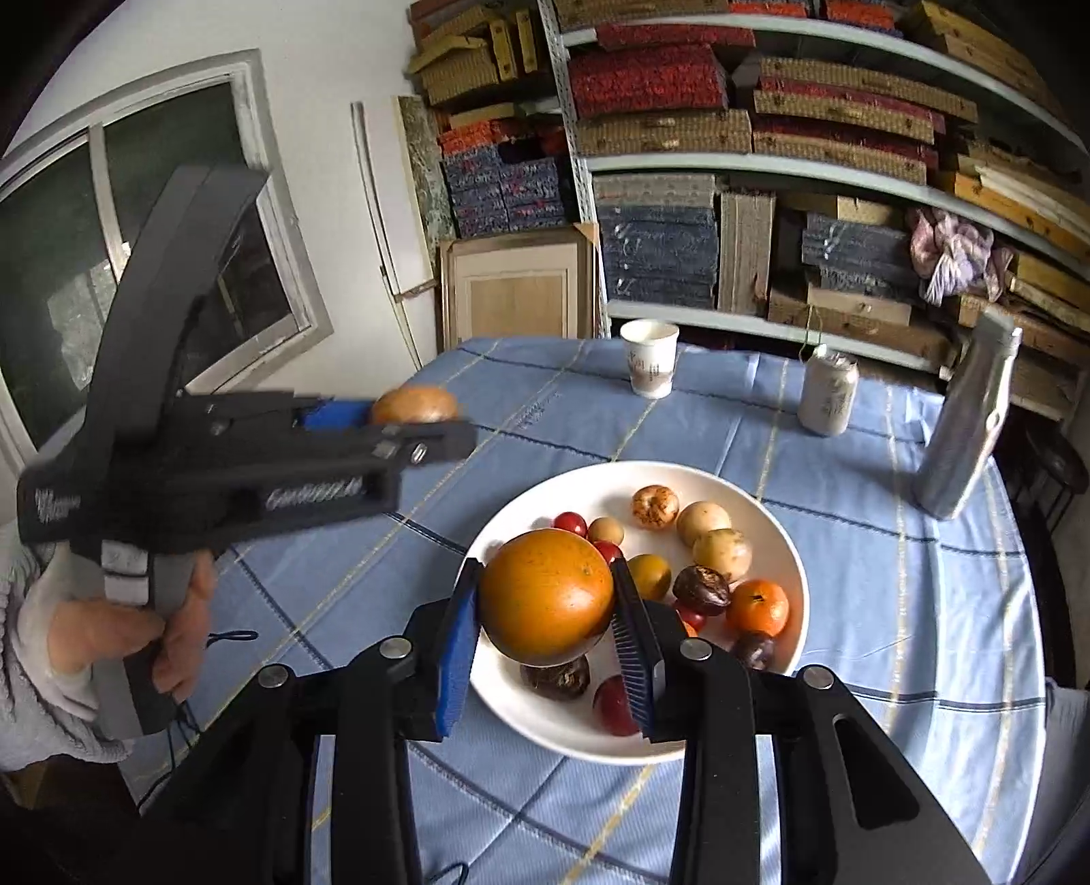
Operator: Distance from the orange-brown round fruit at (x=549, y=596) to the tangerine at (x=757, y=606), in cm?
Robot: It comes to 20.0 cm.
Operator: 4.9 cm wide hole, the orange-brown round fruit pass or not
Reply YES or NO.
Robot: YES
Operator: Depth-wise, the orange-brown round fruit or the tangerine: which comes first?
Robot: The orange-brown round fruit, it seems.
